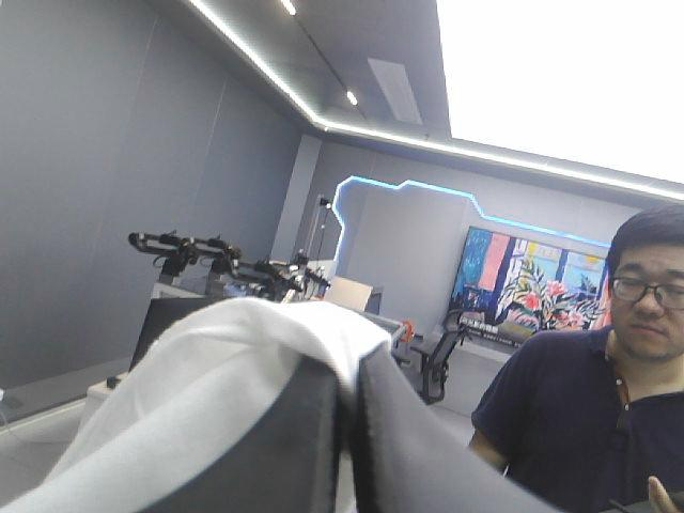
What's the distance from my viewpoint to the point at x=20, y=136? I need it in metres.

2.520 m

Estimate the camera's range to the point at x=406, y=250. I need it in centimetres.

525.7 cm

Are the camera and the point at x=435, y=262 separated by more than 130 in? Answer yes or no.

Yes

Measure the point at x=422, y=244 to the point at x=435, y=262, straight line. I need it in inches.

8.6 in

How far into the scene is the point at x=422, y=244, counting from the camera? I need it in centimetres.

523.3 cm

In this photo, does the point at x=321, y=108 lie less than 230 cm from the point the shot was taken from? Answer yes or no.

No

